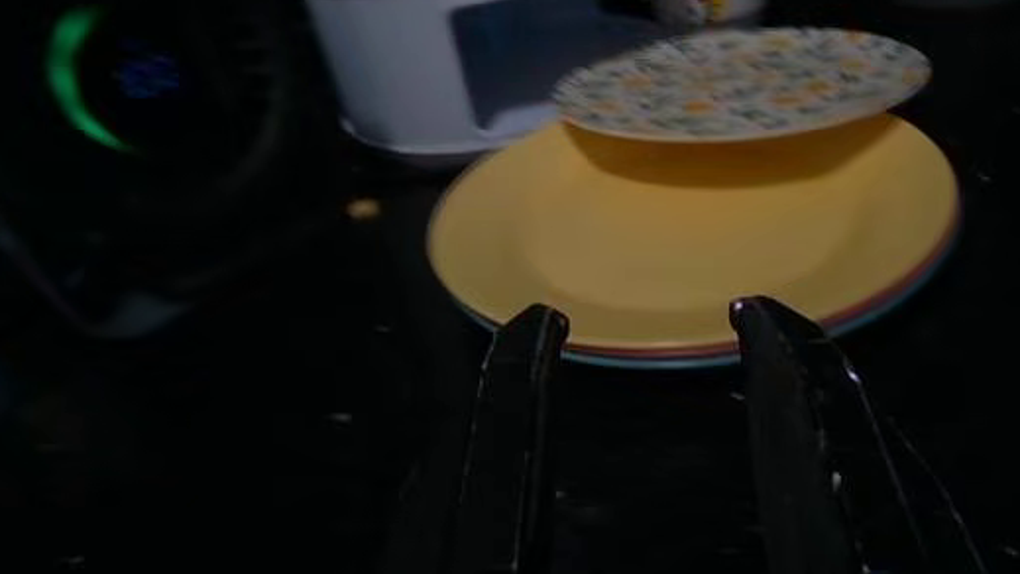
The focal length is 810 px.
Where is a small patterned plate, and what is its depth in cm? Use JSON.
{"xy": [720, 85], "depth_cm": 43.5}
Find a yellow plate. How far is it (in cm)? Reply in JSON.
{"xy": [629, 234], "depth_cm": 35.2}
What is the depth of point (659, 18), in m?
0.58
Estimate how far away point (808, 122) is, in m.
0.36
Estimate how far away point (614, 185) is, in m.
0.39
